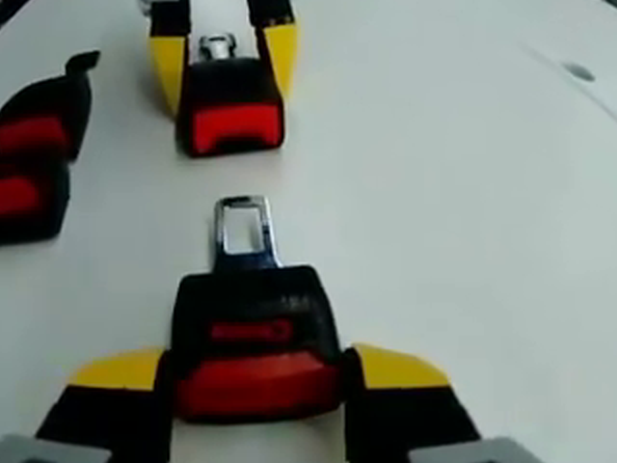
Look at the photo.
### Compute the norm of the vector from the surface at (585, 122) to the surface at (166, 76). Answer in a sentence.
The estimated distance from the surface at (166, 76) to the surface at (585, 122) is 30.5 cm.

### Is the surface at (135, 108) or the surface at (471, 265) the nearer one? Answer in a sentence.
Of the surface at (135, 108) and the surface at (471, 265), nearest the camera position is the surface at (471, 265).

### What's the range from the camera to the surface at (585, 122)? Answer in a sentence.
From the lens, the surface at (585, 122) is about 25.8 cm away.

### Estimate how far from the lens the surface at (403, 232) is. Answer in a sentence.
The range from the camera to the surface at (403, 232) is 17.6 cm.

### distance from camera to the surface at (166, 76)? Answer in a sentence.
The z-distance from the camera to the surface at (166, 76) is 20.6 cm.

### What's the range from the camera to the surface at (189, 255)? Answer in a sentence.
The distance from the camera to the surface at (189, 255) is 16.0 cm.

### From where this photo was taken, how far away is the surface at (216, 107)? Answer in a sentence.
The surface at (216, 107) appears at a camera distance of 18.5 cm.

